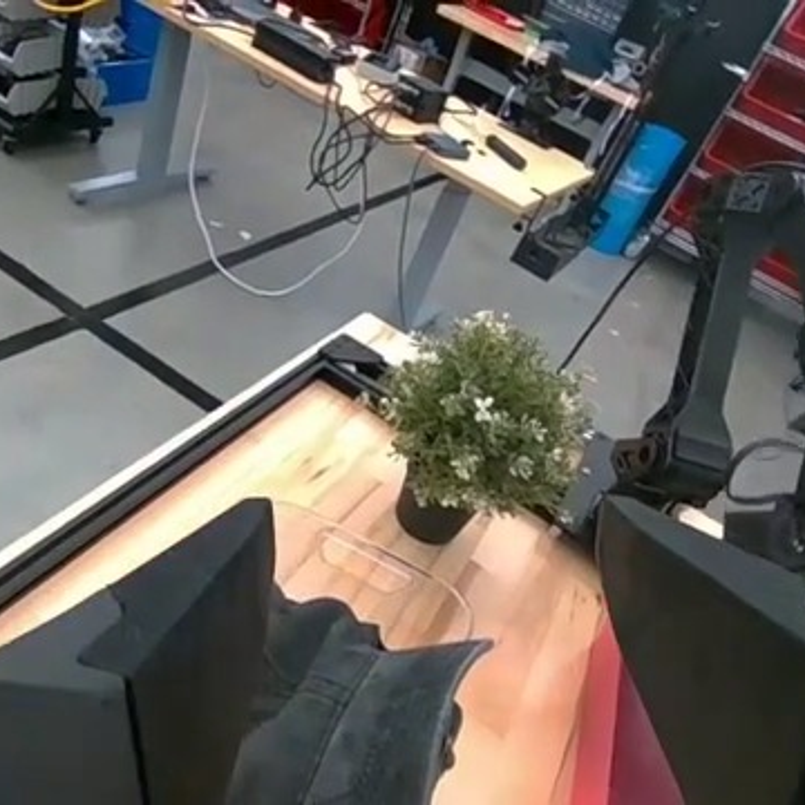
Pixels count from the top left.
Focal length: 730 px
- In gripper coordinates, how is the cloth at 356,716 offset from the fingertips?
- 2.1 centimeters to the left, then 22.6 centimeters down, then 20.5 centimeters forward.
